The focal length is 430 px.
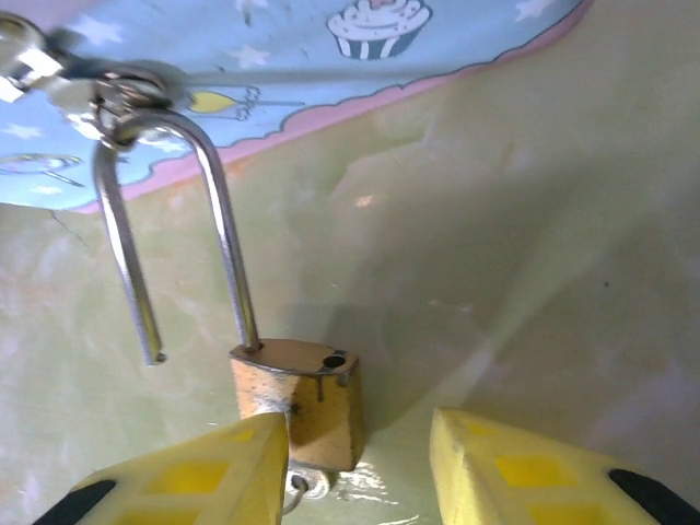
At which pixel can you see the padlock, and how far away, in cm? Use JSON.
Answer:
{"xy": [298, 403], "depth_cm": 9.2}

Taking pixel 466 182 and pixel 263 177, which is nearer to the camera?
pixel 466 182

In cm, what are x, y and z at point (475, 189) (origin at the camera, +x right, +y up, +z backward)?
(2.6, 1.6, -9.2)

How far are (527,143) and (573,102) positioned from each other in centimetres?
1.1

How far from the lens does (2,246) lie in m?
0.18

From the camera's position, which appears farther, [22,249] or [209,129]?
[22,249]

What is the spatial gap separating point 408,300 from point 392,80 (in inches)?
1.92

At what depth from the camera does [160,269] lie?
0.14 m

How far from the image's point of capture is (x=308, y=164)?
0.11m

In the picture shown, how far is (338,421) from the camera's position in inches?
3.60

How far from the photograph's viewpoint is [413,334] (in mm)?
98

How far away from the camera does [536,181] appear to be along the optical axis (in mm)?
86

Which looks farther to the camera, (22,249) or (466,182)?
(22,249)

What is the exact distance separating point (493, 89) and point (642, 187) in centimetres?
3.5

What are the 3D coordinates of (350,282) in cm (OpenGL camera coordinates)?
(-0.1, -0.5, -10.5)

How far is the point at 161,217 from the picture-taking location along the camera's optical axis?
13.5 cm

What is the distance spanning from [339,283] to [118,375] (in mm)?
91

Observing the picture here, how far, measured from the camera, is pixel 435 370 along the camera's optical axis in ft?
0.31
